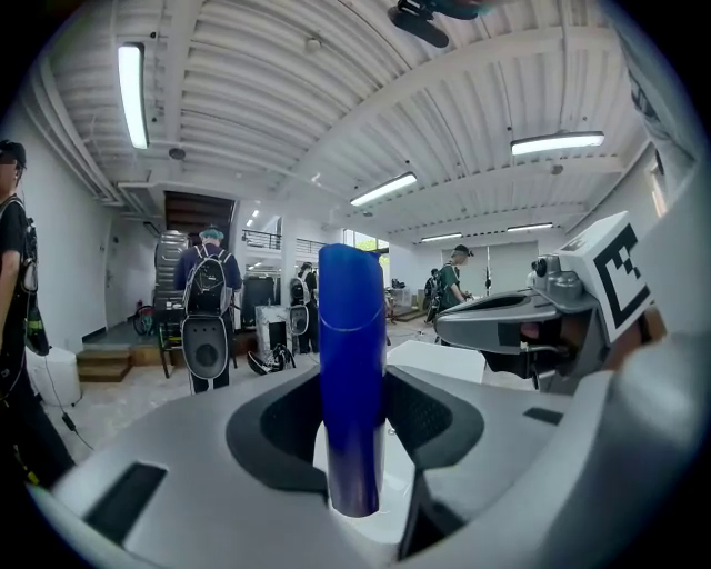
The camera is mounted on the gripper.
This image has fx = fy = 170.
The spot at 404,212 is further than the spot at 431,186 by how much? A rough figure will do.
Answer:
123 cm
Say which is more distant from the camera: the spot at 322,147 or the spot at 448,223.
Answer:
The spot at 448,223
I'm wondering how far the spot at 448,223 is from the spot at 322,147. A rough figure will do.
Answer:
419 cm
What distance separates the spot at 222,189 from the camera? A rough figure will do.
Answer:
211 cm
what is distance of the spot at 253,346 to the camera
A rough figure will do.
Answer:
259 cm
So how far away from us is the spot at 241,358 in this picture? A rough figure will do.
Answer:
231 cm
